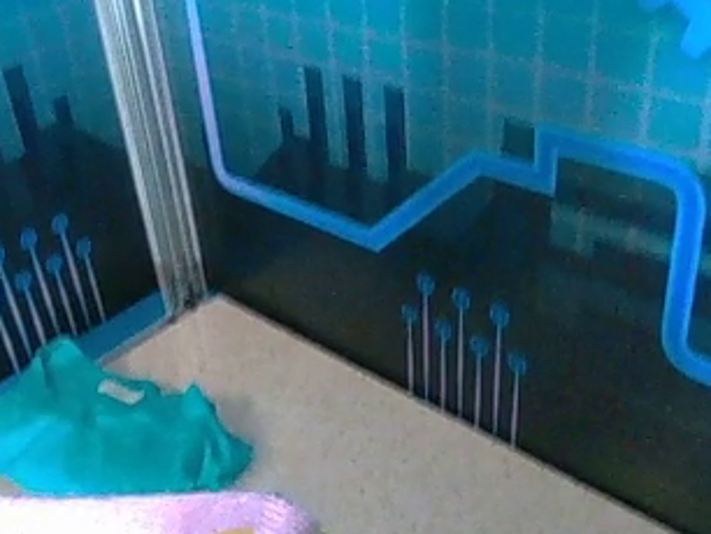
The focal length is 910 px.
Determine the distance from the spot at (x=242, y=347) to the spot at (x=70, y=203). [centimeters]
22.7 cm
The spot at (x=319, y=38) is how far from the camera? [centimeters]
72.8 cm
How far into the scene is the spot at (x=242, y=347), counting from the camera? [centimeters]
91.6 cm
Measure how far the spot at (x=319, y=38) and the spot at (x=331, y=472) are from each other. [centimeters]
35.8 cm
